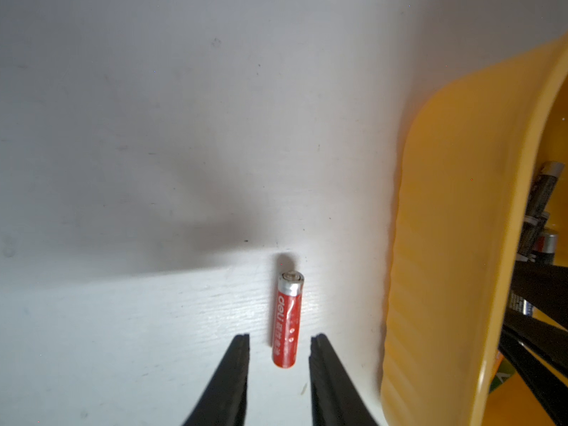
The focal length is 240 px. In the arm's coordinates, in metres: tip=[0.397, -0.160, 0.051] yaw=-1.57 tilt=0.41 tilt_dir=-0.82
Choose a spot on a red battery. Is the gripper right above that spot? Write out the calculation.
Red battery: at (290, 281)
Where the gripper would land: (262, 296)
Gap right in the image ≈ 0.012 m
Gap up in the image ≈ 0.011 m
Image right, in the arm's axes = (cos(yaw), sin(yaw)) = (cos(-1.57), sin(-1.57)) = (0.001, -1.000)
Image up, in the arm's axes = (-sin(yaw), cos(yaw)) = (1.000, 0.001)
Move = gap right × image right + gap up × image up = 0.012 × (0.001, -1.000) + 0.011 × (1.000, 0.001) = (0.011, -0.012) m
New position = tip + move = (0.397, -0.160) + (0.011, -0.012) = (0.408, -0.172) m
Distance to move = √(0.011² + (-0.012)²) = 0.016 m
Lined up (within 0.02 m)? 0.016 < 0.02, so yes
